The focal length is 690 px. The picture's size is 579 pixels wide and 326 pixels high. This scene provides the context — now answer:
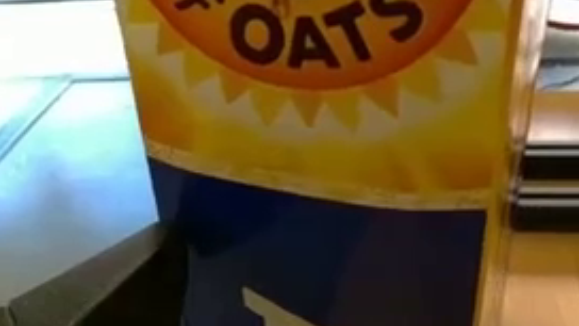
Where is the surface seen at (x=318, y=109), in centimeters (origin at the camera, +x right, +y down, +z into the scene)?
(0.4, -0.7, 9.0)

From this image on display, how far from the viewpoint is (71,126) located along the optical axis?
2339 millimetres

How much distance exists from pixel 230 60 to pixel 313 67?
1.1cm

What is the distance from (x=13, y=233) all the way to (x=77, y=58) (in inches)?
43.26

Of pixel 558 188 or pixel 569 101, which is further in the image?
pixel 569 101

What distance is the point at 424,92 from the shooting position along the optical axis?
0.084 meters

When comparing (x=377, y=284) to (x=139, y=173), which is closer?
(x=377, y=284)

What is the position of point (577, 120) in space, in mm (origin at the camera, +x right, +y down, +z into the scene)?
(210, -31, 489)

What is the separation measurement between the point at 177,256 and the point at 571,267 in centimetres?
33.0

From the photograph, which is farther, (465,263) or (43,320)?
(465,263)

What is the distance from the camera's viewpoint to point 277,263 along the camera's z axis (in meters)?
0.105

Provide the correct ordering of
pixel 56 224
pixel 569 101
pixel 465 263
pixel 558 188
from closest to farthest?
pixel 465 263, pixel 558 188, pixel 569 101, pixel 56 224

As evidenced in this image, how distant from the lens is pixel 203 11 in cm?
8.8

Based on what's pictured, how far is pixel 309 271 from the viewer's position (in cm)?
10.4

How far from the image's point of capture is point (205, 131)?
0.320 ft

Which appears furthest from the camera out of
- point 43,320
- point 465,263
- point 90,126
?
point 90,126

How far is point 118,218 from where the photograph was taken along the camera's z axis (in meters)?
1.888

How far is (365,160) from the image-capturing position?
91mm

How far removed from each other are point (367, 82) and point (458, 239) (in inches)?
1.00

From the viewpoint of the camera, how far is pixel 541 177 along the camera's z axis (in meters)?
0.438

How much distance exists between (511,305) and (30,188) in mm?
1901

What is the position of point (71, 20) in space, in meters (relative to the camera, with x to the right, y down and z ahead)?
(-0.995, -0.655, 3.166)

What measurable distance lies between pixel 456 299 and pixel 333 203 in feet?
0.073
